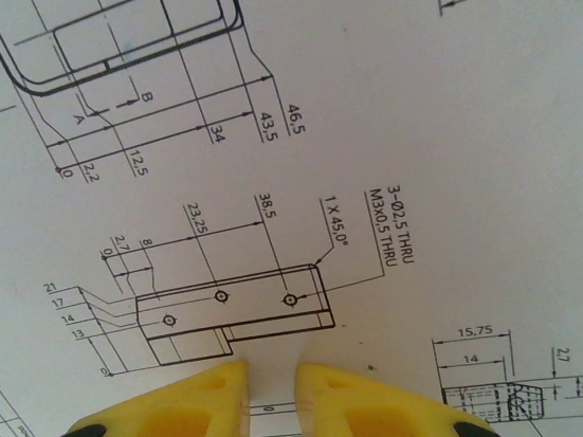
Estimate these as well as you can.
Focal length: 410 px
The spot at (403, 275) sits 7.4 cm from the camera.
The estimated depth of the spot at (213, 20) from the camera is 6.3 cm.
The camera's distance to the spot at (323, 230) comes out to 7.4 cm.
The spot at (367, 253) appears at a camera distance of 7.4 cm.
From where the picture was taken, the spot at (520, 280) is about 7.3 cm away.
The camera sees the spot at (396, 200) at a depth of 7.0 cm.
